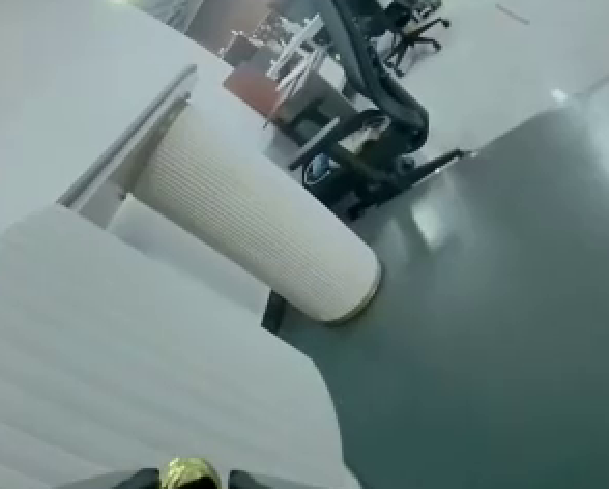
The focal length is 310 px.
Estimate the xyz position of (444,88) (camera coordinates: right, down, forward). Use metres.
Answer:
(0.895, -0.971, 1.987)

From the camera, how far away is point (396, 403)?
662 millimetres

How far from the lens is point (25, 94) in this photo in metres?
0.854

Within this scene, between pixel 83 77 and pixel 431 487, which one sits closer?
pixel 431 487

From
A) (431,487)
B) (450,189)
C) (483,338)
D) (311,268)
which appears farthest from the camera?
(450,189)

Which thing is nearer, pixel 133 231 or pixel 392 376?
pixel 392 376

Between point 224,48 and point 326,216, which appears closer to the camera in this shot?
point 326,216

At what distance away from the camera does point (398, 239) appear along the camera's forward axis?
1.024m

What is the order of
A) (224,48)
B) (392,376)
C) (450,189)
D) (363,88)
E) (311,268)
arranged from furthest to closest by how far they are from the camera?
1. (224,48)
2. (363,88)
3. (450,189)
4. (311,268)
5. (392,376)

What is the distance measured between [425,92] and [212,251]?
6.077 ft

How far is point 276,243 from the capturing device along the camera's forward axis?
797 millimetres

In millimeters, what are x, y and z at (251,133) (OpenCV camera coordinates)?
(-249, -579, 1639)

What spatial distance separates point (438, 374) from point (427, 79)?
2171 mm

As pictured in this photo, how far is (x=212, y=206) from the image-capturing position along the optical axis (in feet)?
2.371

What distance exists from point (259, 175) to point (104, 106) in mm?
832

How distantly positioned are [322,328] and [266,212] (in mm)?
450

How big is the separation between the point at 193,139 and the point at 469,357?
0.736 metres

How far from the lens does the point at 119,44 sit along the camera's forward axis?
1319 mm

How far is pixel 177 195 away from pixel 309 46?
12.259 feet

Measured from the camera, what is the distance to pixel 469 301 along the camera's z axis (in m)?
0.712

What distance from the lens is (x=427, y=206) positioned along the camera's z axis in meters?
1.021

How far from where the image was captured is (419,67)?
7.919 feet

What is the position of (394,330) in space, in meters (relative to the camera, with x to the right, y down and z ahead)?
(0.236, 0.209, 0.808)
